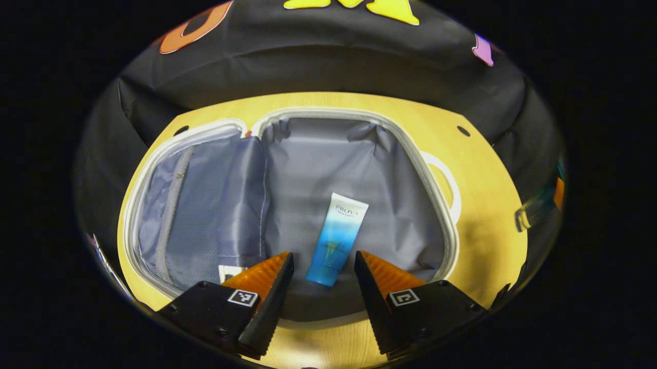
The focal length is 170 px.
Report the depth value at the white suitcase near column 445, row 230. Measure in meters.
0.128
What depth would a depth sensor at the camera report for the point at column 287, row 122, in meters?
0.231
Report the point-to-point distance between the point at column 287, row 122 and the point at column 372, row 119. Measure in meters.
0.133
